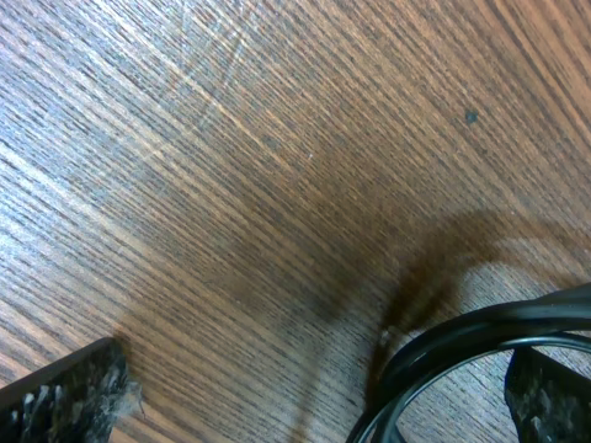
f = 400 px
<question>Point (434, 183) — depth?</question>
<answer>0.095 metres from the camera.</answer>
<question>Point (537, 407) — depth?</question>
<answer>0.080 metres from the camera.</answer>
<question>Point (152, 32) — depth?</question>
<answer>0.083 metres from the camera.</answer>
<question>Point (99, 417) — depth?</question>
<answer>0.087 metres from the camera.</answer>
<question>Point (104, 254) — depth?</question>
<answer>0.095 metres from the camera.</answer>
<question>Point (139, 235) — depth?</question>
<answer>0.094 metres from the camera.</answer>
